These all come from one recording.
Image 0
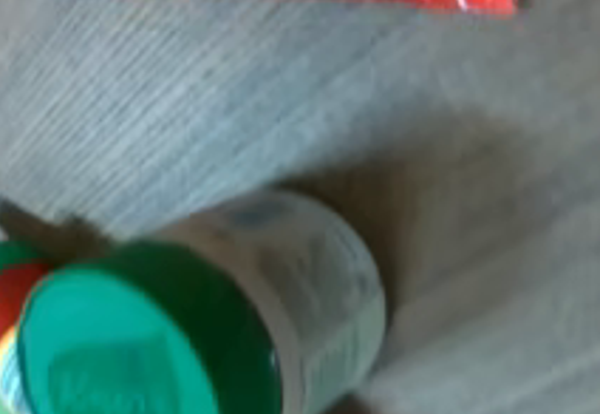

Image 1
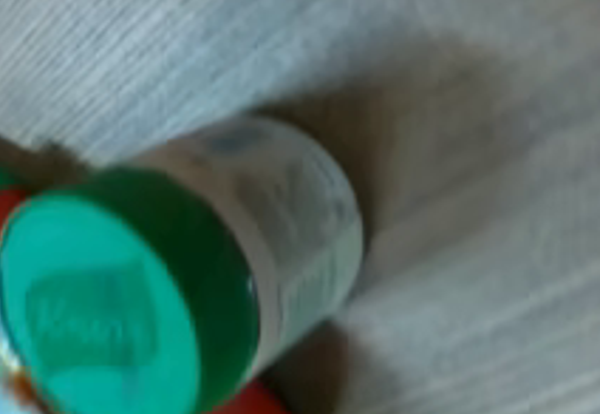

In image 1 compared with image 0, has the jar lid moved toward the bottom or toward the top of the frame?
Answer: toward the top
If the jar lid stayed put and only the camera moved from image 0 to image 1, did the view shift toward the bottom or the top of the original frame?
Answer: the bottom
